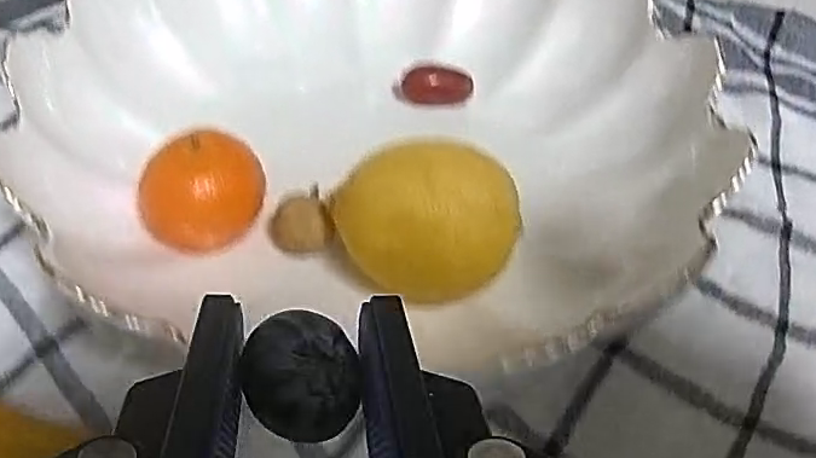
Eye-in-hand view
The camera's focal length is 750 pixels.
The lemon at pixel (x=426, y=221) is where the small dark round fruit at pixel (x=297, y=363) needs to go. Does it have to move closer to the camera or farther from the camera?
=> farther
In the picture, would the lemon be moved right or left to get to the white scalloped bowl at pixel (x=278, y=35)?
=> left
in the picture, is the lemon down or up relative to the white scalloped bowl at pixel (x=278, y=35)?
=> down
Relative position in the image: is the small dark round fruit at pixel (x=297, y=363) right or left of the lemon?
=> left
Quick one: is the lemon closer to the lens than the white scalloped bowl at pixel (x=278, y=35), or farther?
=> closer
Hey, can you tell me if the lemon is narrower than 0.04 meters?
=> nope
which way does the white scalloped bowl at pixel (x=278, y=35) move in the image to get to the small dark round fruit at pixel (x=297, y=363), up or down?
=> down
